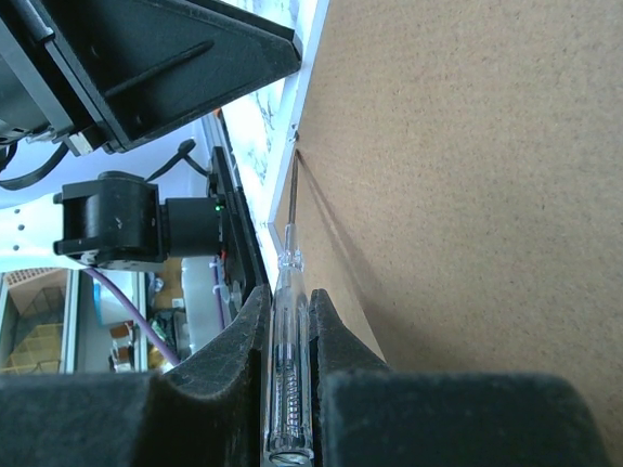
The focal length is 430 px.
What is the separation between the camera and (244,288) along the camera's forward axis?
0.38 m

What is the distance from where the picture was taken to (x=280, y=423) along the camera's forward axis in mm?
93

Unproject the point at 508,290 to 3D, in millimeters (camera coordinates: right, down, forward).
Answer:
(45, 13, 97)

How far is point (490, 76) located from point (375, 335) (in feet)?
0.31

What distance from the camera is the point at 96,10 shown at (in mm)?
168

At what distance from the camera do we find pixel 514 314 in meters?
0.10

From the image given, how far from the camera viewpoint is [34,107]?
0.628 feet

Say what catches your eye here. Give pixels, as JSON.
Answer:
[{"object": "clear-handled screwdriver", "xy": [289, 352]}]

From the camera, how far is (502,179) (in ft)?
0.32

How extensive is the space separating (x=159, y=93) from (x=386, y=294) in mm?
128

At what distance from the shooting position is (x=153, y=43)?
174mm

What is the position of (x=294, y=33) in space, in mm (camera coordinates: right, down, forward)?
(-8, -90, 192)

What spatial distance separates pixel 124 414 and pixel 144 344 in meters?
2.32

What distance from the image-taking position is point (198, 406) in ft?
0.14

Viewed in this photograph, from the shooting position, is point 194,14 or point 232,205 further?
point 232,205

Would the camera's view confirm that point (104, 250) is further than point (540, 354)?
Yes

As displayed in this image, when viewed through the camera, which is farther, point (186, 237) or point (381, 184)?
point (186, 237)

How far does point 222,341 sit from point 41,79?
14.1cm
